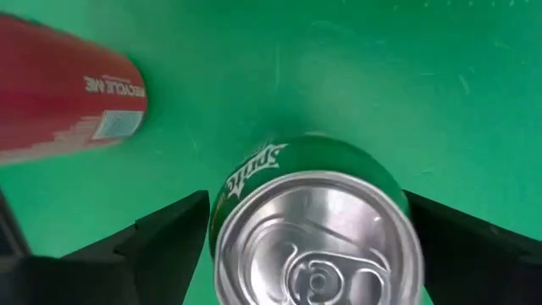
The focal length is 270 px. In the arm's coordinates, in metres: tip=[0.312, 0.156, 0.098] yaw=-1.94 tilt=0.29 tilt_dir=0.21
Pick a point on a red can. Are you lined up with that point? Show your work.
Red can: at (74, 97)
Spot straight below the gripper: (298, 200)
Offset right in the picture ≈ -0.096 m
Offset up in the picture ≈ 0.041 m
Picture right, in the arm's axes = (cos(yaw), sin(yaw)) = (cos(-1.94), sin(-1.94)) = (-0.361, -0.933)
Picture up, in the arm's axes = (-sin(yaw), cos(yaw)) = (0.933, -0.361)
Move = offset right · picture right + offset up · picture up = -0.096 · (-0.361, -0.933) + 0.041 · (0.933, -0.361) = (0.073, 0.075) m
New position = tip + move = (0.312, 0.156) + (0.073, 0.075) = (0.385, 0.231) m
Distance to move = √(0.073² + 0.075²) = 0.105 m
Lined up (within 0.02 m)? 0.105 ≥ 0.02, so no
